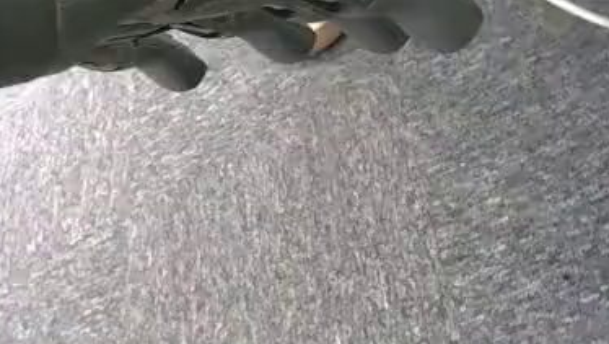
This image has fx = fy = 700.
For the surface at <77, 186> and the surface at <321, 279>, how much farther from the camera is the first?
33.7 cm.
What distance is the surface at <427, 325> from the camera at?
66.3 cm.
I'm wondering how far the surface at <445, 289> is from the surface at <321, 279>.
14.2 cm.
